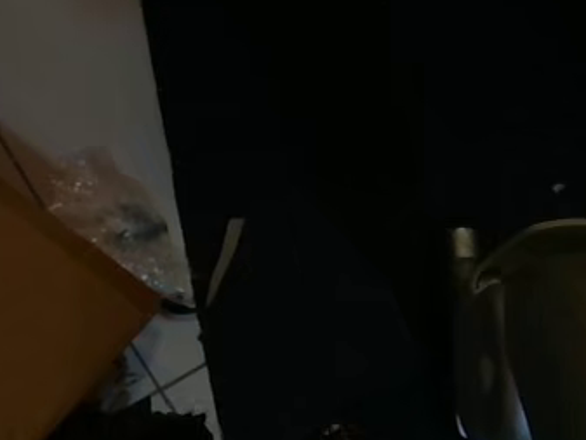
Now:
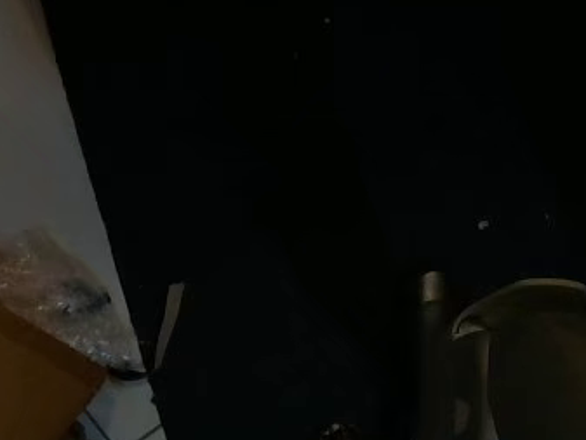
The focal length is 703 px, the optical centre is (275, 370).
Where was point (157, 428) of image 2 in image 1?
[201, 367]
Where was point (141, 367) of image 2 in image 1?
[192, 303]
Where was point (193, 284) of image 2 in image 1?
[250, 221]
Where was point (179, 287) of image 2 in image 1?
[239, 223]
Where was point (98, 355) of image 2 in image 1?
[151, 283]
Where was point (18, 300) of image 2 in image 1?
[74, 219]
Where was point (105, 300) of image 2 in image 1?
[162, 228]
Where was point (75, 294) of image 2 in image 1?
[133, 219]
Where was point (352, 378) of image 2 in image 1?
[407, 331]
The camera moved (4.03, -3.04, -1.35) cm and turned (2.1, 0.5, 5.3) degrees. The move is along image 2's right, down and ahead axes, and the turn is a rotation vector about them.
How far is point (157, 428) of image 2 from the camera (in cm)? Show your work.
Match in image 1: (201, 367)
Lens distortion: small
Without the rotation = (201, 367) rotated by (-2.1, -0.5, -5.3) degrees = (196, 400)
Shift in x = 196 - 157 = 39 px
Pixels from centre = 196 - 275 = -79 px
Depth = (focal length · move right - pixels from centre · move ahead) / shift = (703 · 4.03 - (-79) · (-1.35)) / 39 = (2833.09 - 106.65) / 39 = 2726.44 / 39 = 69.9 cm
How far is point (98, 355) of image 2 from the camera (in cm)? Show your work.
Match in image 1: (151, 283)
Lens distortion: small
Without the rotation = (151, 283) rotated by (-2.1, -0.5, -5.3) degrees = (139, 321)
Shift in x = 139 - 98 = 41 px
Pixels from centre = 139 - 275 = -136 px
Depth = (focal length · move right - pixels from centre · move ahead) / shift = (703 · 4.03 - (-136) · (-1.35)) / 41 = (2833.09 - 183.6) / 41 = 2649.49 / 41 = 64.6 cm
